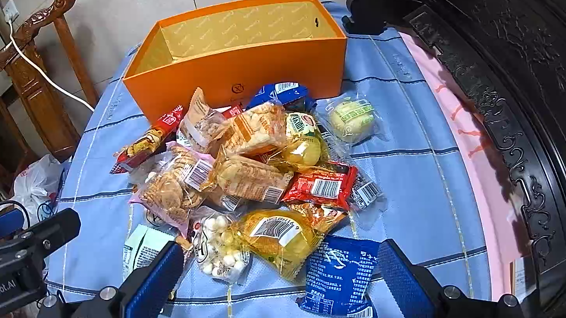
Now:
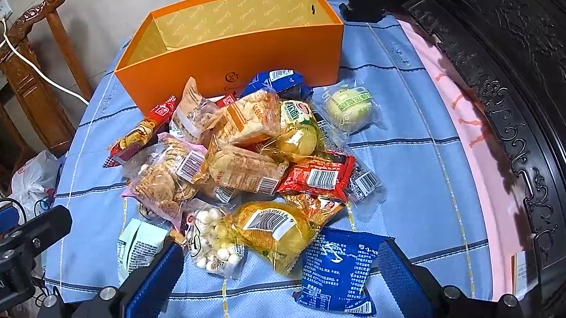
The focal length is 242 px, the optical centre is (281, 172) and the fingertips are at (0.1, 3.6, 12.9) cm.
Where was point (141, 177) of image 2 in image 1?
[150, 184]
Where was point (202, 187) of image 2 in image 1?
[209, 195]
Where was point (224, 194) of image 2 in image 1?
[230, 202]
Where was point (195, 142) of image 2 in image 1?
[202, 151]
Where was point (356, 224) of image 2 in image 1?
[358, 232]
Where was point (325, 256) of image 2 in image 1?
[328, 263]
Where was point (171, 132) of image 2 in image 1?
[179, 140]
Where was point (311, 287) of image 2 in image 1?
[315, 293]
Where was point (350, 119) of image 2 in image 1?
[352, 130]
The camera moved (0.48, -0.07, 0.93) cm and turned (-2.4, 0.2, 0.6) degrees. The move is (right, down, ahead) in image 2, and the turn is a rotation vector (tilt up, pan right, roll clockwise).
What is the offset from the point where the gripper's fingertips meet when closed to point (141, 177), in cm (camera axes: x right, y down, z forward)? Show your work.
In image 1: (150, 184)
Lens distortion: too large to triangulate
Estimated depth ≈ 23.9 cm
Right of the camera ≈ -15.7 cm
Down from the camera ≈ 0.6 cm
Offset = (right, down, depth) − fingertips = (-15.7, 0.6, 23.9) − (0.1, 3.6, 12.9) = (-15.8, -3.0, 11.0) cm
If I closed now, would that point be between the fingertips? no
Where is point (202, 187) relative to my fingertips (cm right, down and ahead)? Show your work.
In image 1: (209, 195)
Lens distortion: small
With the camera's turn undone = (209, 195) rotated by (2.4, -0.2, -0.6) degrees = (209, 186)
Shift in x = 209 − 202 = 7 px, too small to triangulate
Estimated depth ≈ 24.6 cm
Right of the camera ≈ -8.4 cm
Down from the camera ≈ 1.5 cm
Offset = (right, down, depth) − fingertips = (-8.4, 1.5, 24.6) − (0.1, 3.6, 12.9) = (-8.5, -2.1, 11.7) cm
If I closed now, would that point be between the fingertips? no
